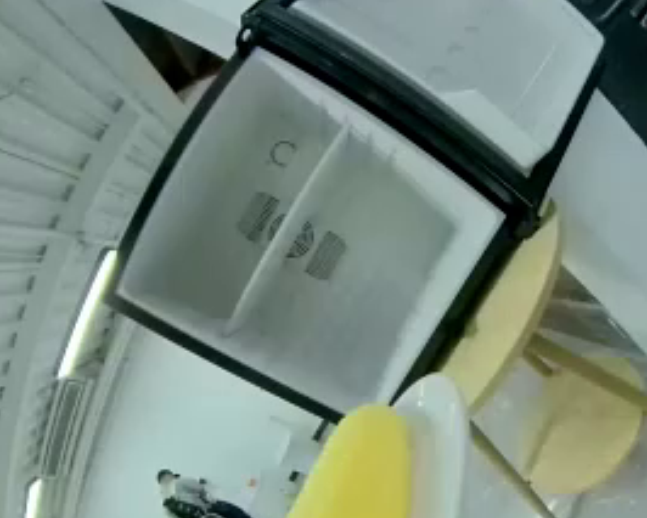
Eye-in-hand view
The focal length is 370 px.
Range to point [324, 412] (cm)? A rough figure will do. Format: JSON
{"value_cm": 50}
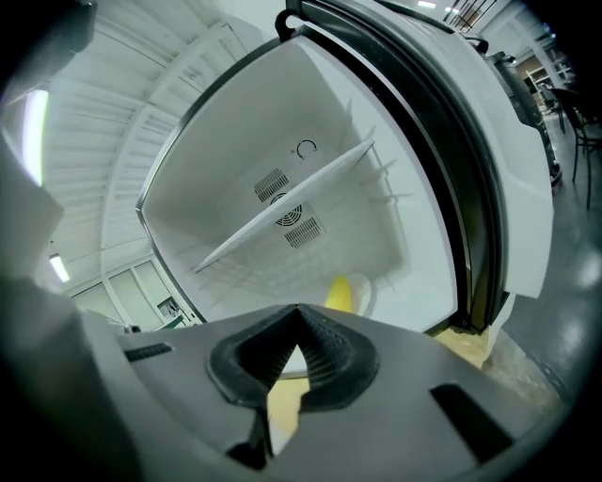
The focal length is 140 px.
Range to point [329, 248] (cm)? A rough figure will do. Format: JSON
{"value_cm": 35}
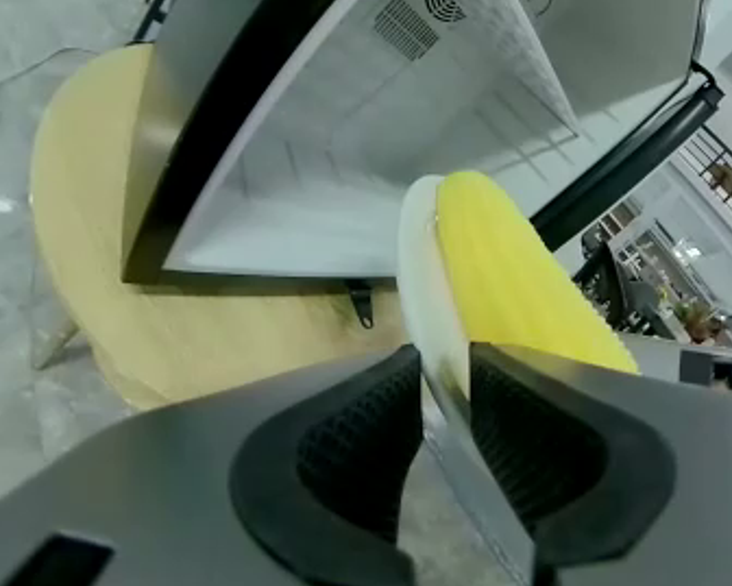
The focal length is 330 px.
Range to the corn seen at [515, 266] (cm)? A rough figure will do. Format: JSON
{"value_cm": 12}
